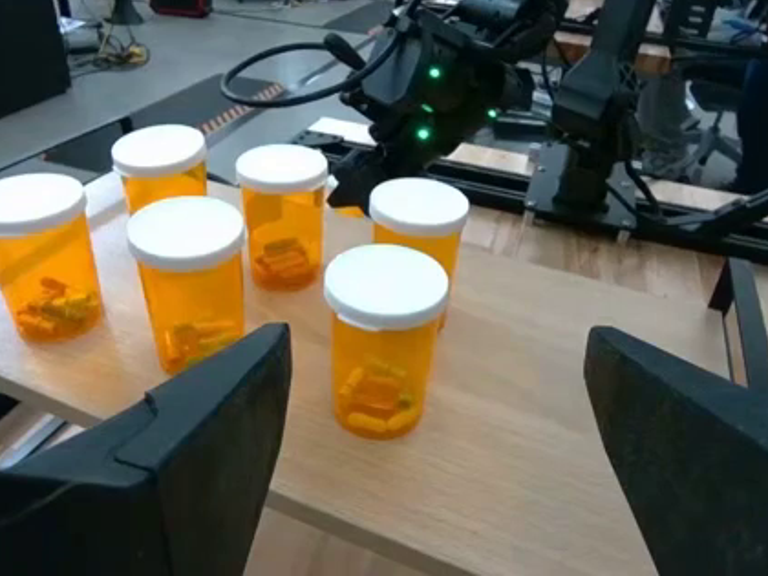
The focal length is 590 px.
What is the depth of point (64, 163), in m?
2.542
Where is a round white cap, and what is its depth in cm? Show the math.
Pixel: (183, 231)
Edge pixels: (128, 242), (244, 225)
Apparent size = sqrt((244 - 128)^2 + (242 - 225)^2) = 117 px
Real size: about 4.3 cm
Distance = focal length * real size / apparent size = 590 * 4.3 / 117 = 21.7 cm
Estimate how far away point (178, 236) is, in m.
0.228
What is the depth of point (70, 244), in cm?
25.4
